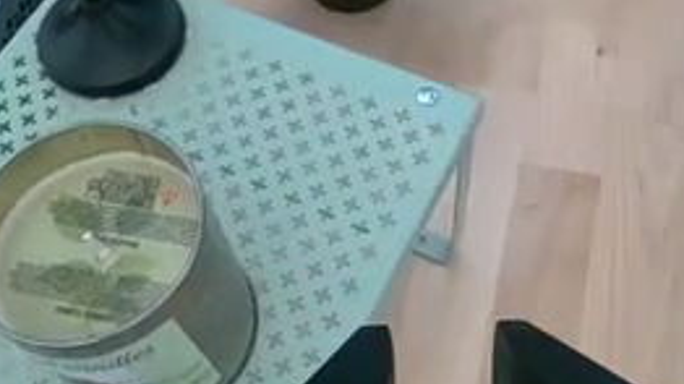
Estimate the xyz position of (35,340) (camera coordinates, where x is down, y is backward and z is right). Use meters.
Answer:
(0.043, -0.244, -0.088)

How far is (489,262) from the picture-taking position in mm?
479

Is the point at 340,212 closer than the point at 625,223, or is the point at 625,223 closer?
the point at 340,212

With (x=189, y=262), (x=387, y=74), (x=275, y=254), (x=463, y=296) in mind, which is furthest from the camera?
(x=463, y=296)

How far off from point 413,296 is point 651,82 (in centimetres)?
21.1

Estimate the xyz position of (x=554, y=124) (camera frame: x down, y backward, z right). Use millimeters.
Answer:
(-42, -522, 132)

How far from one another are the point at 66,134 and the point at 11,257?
4.3 centimetres

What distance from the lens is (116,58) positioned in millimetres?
381

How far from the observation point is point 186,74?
0.39m

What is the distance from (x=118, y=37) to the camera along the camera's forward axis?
0.38 meters

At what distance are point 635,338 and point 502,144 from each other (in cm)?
14.0

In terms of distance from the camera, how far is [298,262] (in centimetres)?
34.0

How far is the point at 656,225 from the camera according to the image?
1.586 ft

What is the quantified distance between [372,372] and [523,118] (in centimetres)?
45.6

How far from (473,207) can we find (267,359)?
21.2 cm

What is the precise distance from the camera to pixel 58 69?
0.38 metres

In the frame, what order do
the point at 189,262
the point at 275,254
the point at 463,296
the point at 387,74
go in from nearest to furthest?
1. the point at 189,262
2. the point at 275,254
3. the point at 387,74
4. the point at 463,296

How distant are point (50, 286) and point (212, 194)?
10.4cm

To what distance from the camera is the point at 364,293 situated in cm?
33.3

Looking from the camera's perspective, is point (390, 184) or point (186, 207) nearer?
point (186, 207)

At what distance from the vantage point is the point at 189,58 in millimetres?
390

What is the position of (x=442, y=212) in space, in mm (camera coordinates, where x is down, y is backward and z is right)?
(12, -495, 59)

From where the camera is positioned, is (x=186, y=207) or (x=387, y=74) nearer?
(x=186, y=207)
